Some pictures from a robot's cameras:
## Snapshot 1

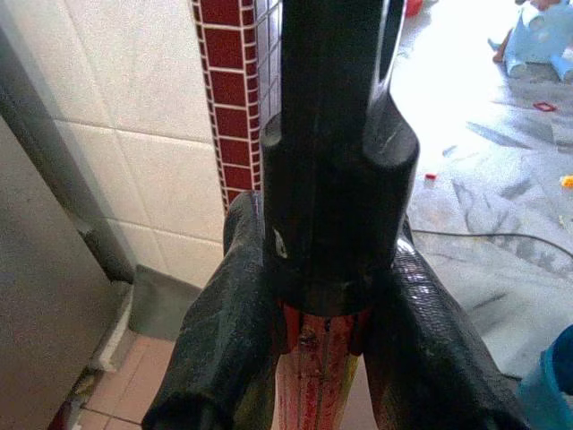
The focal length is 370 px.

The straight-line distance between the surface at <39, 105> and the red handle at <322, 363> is 70.6 centimeters.
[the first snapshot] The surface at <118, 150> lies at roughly 63.0 centimeters from the camera.
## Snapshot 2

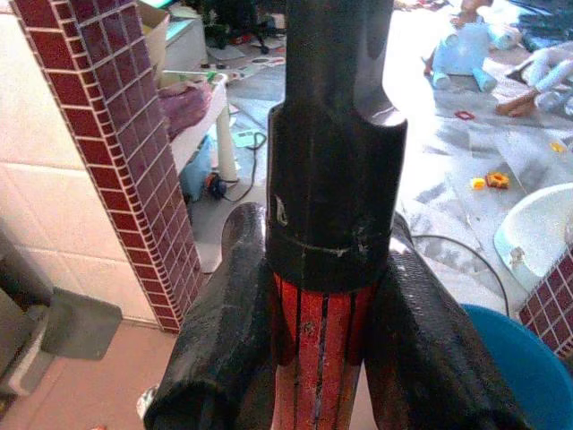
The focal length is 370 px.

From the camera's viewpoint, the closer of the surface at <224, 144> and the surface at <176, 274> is the surface at <176, 274>.
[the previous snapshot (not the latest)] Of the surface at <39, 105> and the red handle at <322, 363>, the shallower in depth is the red handle at <322, 363>.
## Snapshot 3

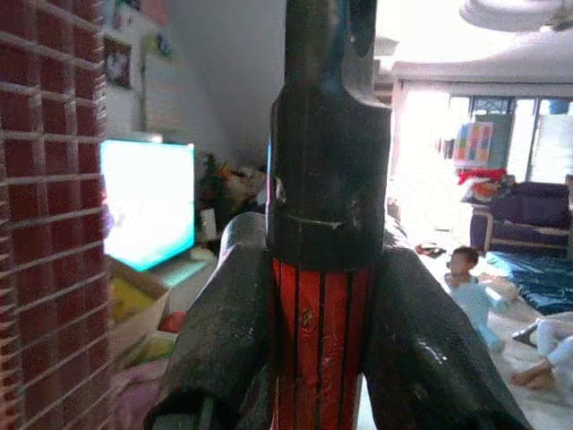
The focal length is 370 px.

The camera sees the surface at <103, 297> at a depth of 54.5 centimeters.
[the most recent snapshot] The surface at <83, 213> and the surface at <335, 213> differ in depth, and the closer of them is the surface at <335, 213>.
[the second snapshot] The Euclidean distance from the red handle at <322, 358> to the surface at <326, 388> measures 1.1 centimeters.
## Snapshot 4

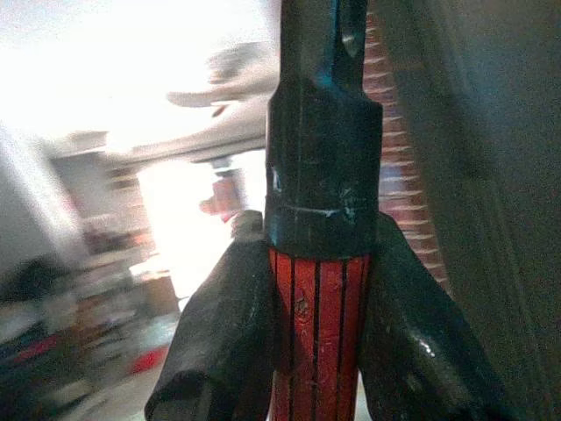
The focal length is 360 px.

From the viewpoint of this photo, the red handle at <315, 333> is 7.1 centimeters away.
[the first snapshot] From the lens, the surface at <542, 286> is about 97.0 centimeters away.
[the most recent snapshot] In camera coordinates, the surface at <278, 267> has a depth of 7.0 centimeters.
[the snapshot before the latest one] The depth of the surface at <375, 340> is 6.7 centimeters.
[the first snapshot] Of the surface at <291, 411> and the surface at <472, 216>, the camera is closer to the surface at <291, 411>.
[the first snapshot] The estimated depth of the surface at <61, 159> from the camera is 69.5 centimeters.
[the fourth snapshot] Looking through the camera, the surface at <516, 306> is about 52.2 centimeters away.
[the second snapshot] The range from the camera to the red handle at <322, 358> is 7.2 centimeters.
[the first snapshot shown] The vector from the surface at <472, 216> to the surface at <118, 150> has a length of 102.5 centimeters.
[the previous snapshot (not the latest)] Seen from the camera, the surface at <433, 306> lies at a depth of 6.1 centimeters.
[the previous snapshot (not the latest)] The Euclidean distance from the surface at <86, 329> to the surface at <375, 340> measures 55.7 centimeters.
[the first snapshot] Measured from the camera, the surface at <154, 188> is 67.2 centimeters away.
